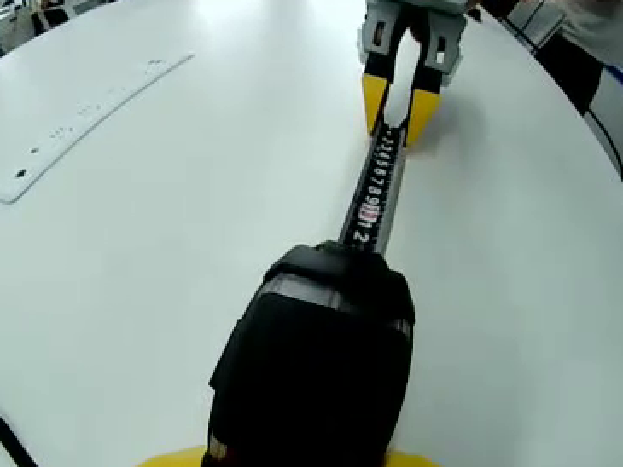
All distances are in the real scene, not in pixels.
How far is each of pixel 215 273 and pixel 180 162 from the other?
107 millimetres

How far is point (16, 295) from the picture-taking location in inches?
6.41

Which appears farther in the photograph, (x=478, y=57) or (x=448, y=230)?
(x=478, y=57)

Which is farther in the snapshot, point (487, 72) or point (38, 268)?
point (487, 72)

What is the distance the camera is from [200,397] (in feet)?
0.463

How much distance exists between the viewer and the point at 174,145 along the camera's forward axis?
0.265 metres

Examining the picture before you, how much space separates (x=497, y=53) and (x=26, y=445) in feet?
2.779

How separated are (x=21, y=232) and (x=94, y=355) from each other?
126 millimetres

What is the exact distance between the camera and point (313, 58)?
0.413 meters

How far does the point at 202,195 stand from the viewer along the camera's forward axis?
0.748ft

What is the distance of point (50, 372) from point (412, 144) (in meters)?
0.301

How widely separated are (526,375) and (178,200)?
23.3 cm

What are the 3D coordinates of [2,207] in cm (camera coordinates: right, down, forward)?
(-24.6, -3.0, 21.2)

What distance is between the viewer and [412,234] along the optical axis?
8.62 inches

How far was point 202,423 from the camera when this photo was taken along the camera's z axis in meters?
0.133

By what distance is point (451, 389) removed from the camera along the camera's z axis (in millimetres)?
153

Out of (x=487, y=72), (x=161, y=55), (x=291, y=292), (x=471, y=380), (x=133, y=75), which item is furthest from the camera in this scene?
(x=487, y=72)

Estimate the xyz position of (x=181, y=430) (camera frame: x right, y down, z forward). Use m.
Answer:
(-0.055, 0.083, 0.130)

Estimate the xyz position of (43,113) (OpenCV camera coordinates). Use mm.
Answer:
(-300, -148, 313)

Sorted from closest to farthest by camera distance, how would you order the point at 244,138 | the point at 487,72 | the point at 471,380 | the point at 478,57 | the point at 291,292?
the point at 291,292
the point at 471,380
the point at 244,138
the point at 487,72
the point at 478,57

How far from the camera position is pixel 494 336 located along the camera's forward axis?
6.85 inches

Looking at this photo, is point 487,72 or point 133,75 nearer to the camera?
point 133,75

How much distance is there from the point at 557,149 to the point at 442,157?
18.7 cm
